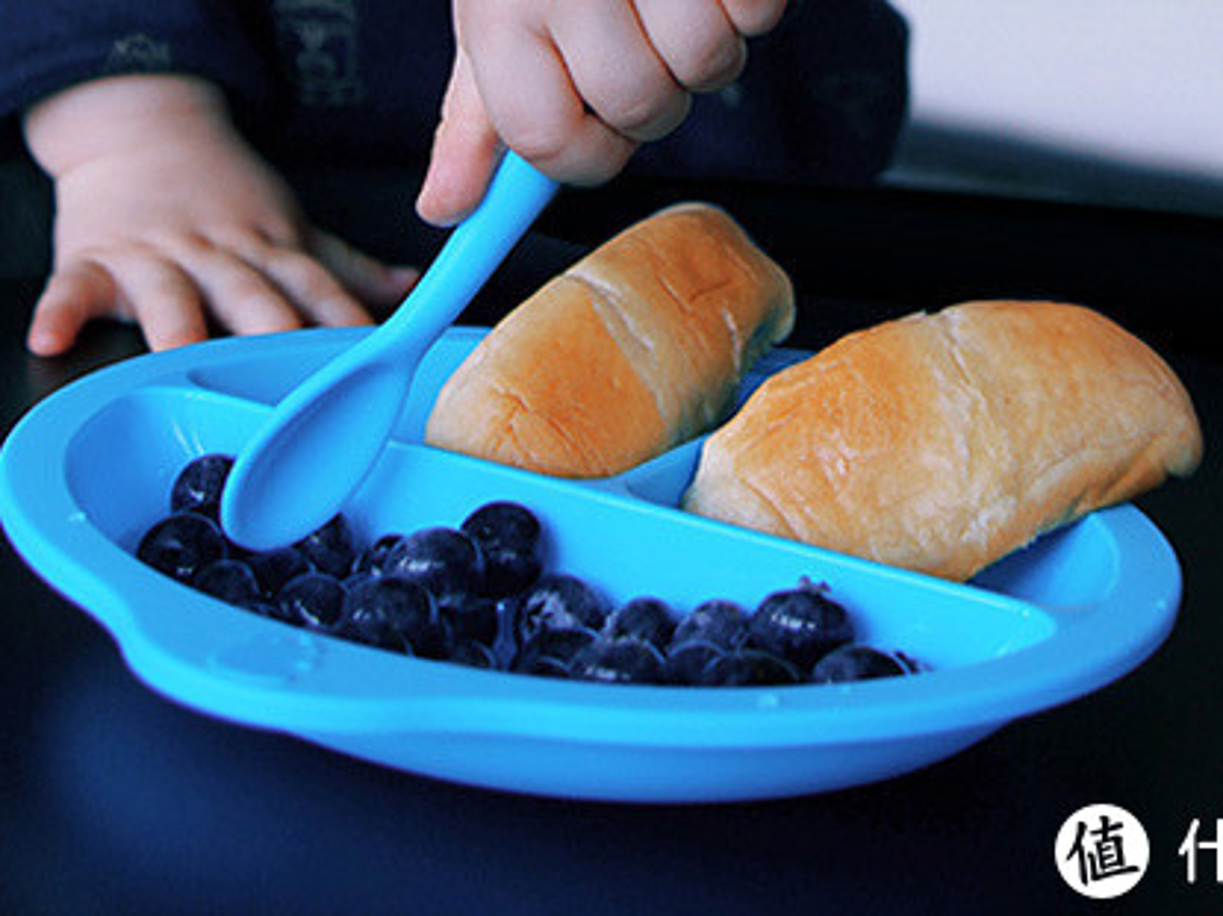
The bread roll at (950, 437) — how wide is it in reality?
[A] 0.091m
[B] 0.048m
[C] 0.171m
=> B
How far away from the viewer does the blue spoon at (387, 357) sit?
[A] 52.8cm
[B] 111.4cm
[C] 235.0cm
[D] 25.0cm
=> A
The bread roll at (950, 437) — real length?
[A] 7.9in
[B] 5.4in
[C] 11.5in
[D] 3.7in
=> D
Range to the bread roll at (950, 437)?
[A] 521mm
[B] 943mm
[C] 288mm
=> A
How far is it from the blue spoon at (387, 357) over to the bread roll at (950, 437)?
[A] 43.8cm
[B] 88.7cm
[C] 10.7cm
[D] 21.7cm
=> C
